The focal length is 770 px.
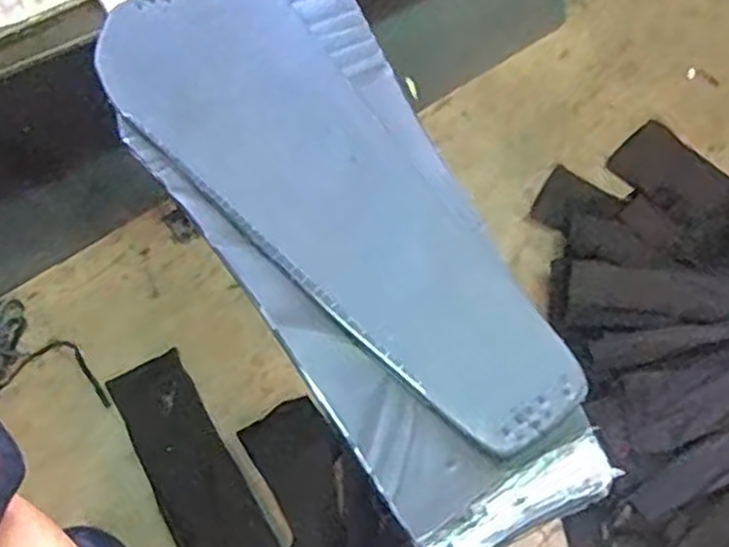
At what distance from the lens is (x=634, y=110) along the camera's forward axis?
1871 mm

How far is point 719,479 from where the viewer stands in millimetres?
1475

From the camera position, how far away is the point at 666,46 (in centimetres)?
193.6

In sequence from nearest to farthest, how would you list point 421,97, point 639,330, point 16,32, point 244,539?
point 16,32 → point 244,539 → point 639,330 → point 421,97

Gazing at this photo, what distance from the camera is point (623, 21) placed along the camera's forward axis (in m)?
1.950

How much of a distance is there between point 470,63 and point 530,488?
4.428ft

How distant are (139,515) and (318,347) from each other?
91.8 cm

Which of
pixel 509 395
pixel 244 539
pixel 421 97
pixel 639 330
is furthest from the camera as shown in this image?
pixel 421 97

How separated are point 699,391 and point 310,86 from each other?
106.5cm

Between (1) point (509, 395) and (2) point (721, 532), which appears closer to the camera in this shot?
(1) point (509, 395)

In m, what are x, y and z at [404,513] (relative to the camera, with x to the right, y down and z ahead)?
(0.030, 0.193, 0.628)

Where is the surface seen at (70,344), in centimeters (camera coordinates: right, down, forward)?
(-58.4, 14.2, 145.9)

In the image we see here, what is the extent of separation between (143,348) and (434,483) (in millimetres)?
976

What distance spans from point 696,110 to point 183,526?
1461mm

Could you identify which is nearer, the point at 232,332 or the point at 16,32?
the point at 16,32

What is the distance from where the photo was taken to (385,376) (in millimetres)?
666

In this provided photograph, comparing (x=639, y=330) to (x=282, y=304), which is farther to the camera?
(x=639, y=330)

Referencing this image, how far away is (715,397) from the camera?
4.837ft

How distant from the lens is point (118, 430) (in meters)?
1.439

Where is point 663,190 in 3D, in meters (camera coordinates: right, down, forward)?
(0.638, -0.179, 1.779)

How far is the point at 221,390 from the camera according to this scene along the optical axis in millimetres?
1487

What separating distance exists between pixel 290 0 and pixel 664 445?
110.9 cm

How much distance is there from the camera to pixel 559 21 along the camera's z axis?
190.2 cm
